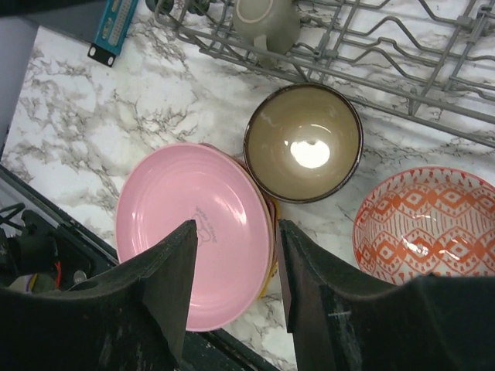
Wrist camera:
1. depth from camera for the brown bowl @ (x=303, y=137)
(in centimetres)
32.7
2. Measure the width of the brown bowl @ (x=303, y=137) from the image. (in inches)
4.4
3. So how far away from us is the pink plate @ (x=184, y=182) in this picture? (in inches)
13.4
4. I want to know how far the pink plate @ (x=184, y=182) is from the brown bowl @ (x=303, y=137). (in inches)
5.5
